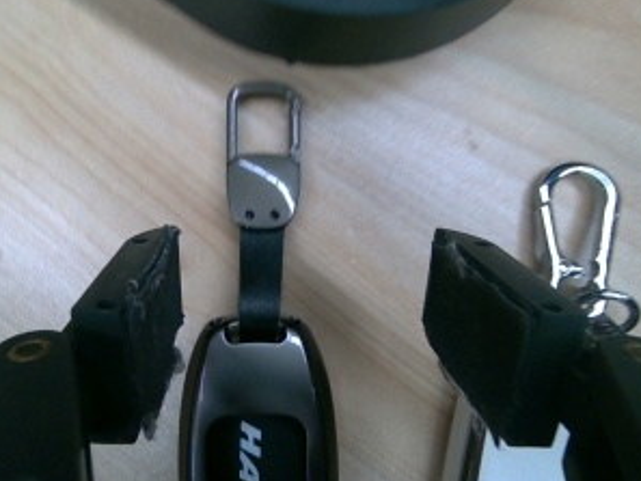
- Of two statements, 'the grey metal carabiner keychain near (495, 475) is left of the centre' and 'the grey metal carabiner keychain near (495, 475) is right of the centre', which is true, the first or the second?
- the second
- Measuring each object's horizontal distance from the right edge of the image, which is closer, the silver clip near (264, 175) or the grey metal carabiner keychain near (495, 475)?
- the grey metal carabiner keychain
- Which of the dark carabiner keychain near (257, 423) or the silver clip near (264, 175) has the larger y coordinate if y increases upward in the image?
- the silver clip
